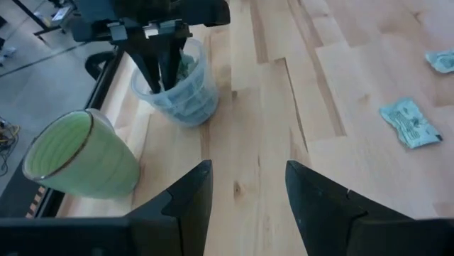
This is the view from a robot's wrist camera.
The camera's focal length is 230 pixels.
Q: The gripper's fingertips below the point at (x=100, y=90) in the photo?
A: yes
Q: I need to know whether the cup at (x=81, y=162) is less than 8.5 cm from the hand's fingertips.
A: no
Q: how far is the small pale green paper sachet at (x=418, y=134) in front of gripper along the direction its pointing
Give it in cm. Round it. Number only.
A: 11
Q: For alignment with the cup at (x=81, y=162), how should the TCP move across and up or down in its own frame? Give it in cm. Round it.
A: left 16, down 5
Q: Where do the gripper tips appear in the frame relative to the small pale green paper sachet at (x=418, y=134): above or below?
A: below
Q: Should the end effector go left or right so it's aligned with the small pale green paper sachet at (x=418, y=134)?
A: right
